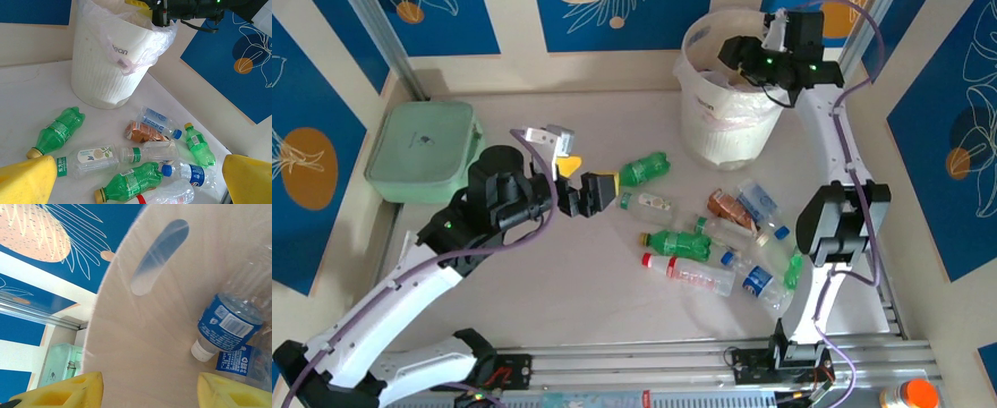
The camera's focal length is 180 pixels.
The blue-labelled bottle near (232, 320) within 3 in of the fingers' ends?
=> Nope.
